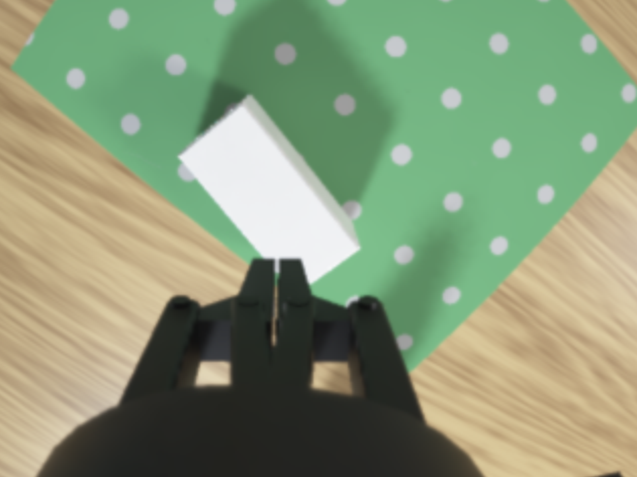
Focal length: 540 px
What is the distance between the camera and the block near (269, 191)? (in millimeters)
263

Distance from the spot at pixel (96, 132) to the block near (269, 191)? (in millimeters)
118

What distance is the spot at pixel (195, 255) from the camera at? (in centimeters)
32.4

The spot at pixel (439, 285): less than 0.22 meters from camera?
nope

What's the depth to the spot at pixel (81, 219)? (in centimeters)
31.3

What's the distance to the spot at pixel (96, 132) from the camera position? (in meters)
0.295

